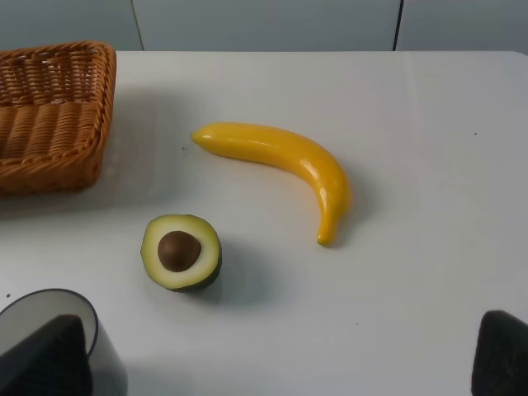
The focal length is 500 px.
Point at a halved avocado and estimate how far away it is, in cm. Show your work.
Position in the image: (181, 251)
Endpoints: (141, 252), (221, 252)
Span in pixels = 221 - 141 = 80 px
Actual span: about 6.5 cm
Distance = focal length * actual span / span in pixels = 500 * 6.5 / 80 = 40.6 cm
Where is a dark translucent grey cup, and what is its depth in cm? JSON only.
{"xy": [49, 304], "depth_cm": 31.5}
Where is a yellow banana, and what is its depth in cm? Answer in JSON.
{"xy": [285, 161], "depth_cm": 50.3}
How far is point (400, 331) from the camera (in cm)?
40.1
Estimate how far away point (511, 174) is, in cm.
51.1
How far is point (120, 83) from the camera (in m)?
0.628
